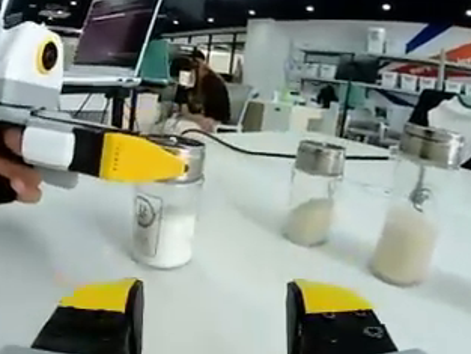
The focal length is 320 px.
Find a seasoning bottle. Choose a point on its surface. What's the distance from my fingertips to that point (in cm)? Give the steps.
Where the fingertips would meet: pixel (241, 269), depth: about 12.8 cm
Seasoning bottle: pixel (166, 207), depth: about 19.4 cm
Forward = object depth - fingertip depth = 19.4 - 12.8 = 6.6 cm
Right of the fingertips: about -4.2 cm
Down from the fingertips: about -1.3 cm
Straight-line distance = sqrt(forward^2 + right^2 + down^2) = sqrt(6.6^2 + (-4.2)^2 + (-1.3)^2) = 7.9 cm
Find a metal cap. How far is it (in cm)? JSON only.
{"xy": [434, 146], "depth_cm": 18.3}
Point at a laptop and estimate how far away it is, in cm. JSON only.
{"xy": [116, 33], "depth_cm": 77.2}
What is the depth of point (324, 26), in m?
5.49
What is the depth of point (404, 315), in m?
0.16
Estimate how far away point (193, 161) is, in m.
0.20
